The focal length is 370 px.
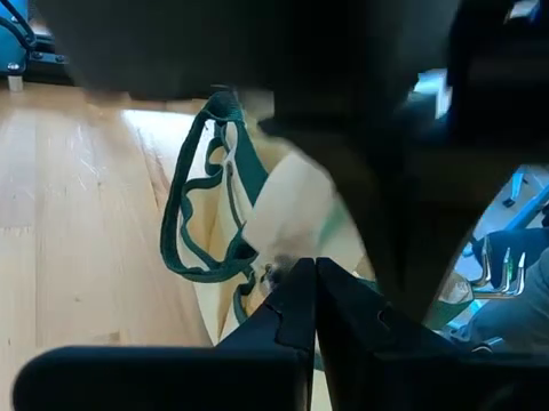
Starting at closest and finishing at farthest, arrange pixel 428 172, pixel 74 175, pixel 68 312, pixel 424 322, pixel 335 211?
pixel 428 172, pixel 424 322, pixel 335 211, pixel 68 312, pixel 74 175

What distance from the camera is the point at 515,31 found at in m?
0.066

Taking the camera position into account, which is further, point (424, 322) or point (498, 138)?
point (424, 322)

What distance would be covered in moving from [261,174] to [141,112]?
0.951 feet

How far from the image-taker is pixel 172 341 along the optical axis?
0.841 feet

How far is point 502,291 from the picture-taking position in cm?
19.7

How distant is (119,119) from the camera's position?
40.8 centimetres

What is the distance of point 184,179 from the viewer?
222 mm

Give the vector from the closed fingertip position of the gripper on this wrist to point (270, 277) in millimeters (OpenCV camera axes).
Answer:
(-13, 11, 49)

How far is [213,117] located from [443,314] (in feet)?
0.545

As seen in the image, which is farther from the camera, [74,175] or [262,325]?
[74,175]

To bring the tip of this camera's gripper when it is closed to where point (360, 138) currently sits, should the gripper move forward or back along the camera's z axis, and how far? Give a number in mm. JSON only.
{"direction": "back", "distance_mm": 24}

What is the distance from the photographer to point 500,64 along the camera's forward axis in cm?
6.9

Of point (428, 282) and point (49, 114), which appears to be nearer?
point (428, 282)

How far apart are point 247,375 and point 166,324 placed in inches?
9.85

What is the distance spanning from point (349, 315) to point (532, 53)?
5.9cm

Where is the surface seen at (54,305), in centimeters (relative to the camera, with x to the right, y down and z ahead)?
(-14.7, 6.7, 24.6)

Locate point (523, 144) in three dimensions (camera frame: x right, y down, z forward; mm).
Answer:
(48, -12, 71)

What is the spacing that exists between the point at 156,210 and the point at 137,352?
1.029 ft

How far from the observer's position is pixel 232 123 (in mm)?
218

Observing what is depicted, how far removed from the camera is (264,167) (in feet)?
0.646

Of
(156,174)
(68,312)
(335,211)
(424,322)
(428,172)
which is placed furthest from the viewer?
(156,174)

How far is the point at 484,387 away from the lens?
0.114ft

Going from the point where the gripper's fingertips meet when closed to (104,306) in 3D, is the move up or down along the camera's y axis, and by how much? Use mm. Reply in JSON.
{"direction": "down", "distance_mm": 51}

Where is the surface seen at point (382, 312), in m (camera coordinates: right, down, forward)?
(0.021, 0.021, 0.071)

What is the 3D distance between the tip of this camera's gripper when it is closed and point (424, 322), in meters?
0.039
